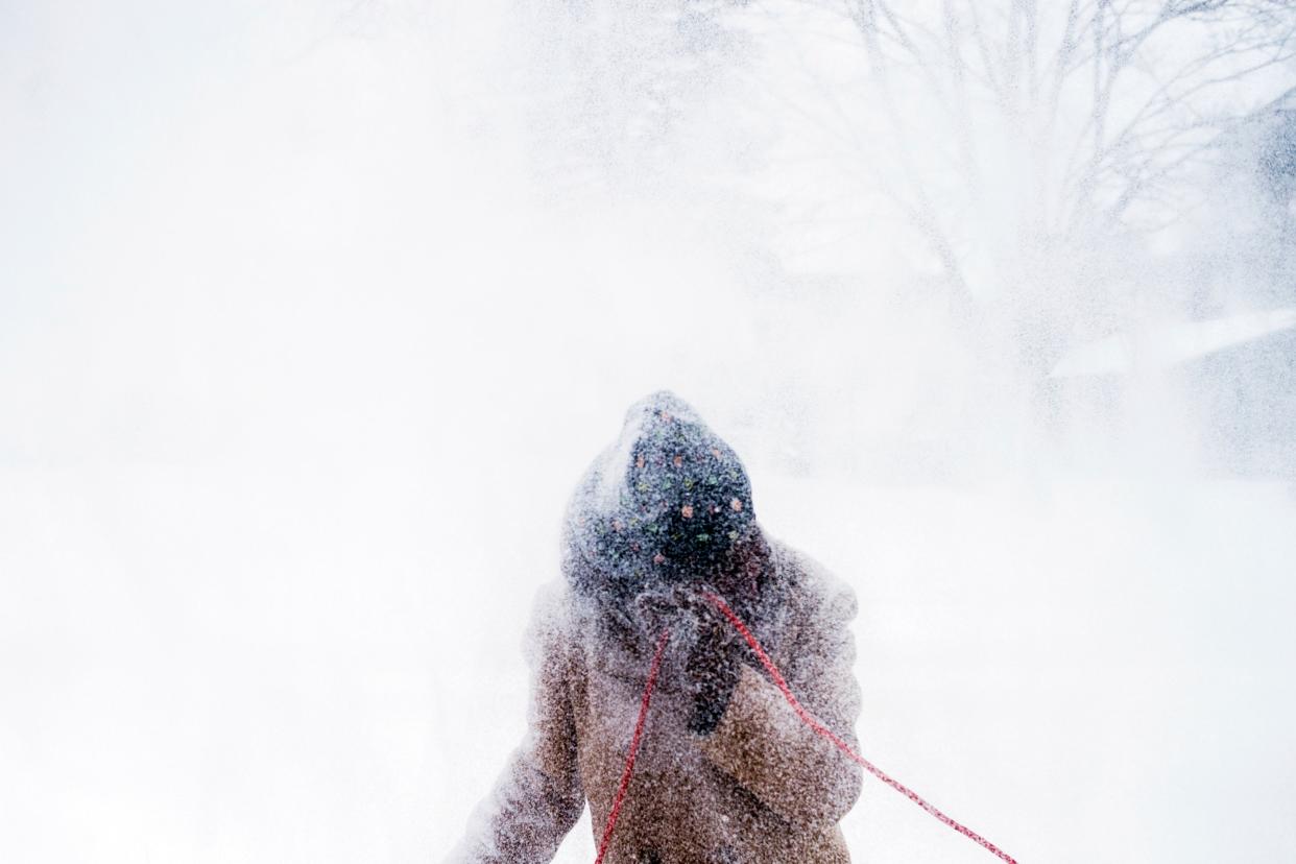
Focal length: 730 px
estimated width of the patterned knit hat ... 8.4 in.
